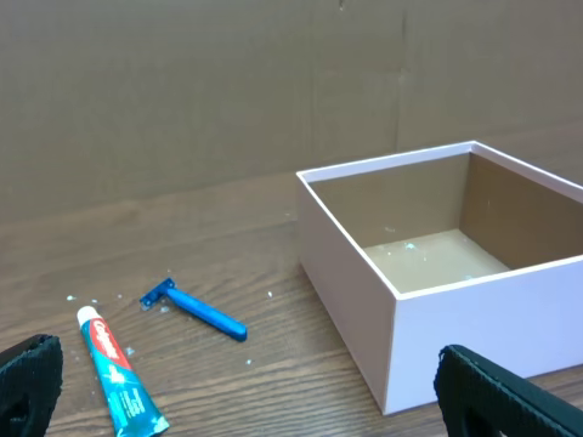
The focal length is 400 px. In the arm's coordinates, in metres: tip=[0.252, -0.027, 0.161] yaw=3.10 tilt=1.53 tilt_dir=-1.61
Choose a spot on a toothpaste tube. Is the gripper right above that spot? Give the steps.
Toothpaste tube: pixel (139, 419)
Where the gripper would land: below the image
Offset right in the image ~ -0.088 m
Offset up in the image ~ 0.100 m
Image right, in the arm's axes = (cos(yaw), sin(yaw)) = (cos(3.10), sin(3.10)) = (-0.999, 0.042)
Image up, in the arm's axes = (-sin(yaw), cos(yaw)) = (-0.042, -0.999)
Move = offset right * image right + offset up * image up = -0.088 * (-0.999, 0.042) + 0.100 * (-0.042, -0.999) = (0.084, -0.104) m
Target = tip + move = (0.252, -0.027) + (0.084, -0.104) = (0.336, -0.131) m
Length of the move = sqrt(0.084**2 + (-0.104)**2) = 0.134 m
Lined up (within 0.02 m)? 0.134 >= 0.02, so no
